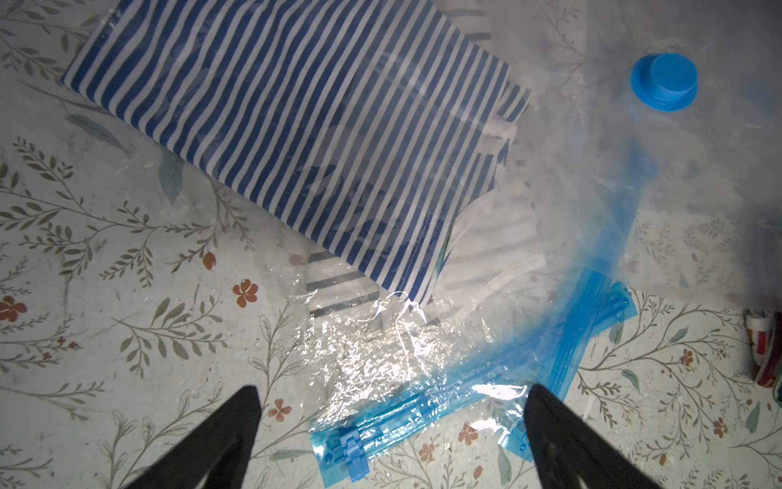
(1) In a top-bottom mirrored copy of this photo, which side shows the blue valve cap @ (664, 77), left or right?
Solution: right
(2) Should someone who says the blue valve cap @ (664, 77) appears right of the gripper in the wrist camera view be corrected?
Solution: no
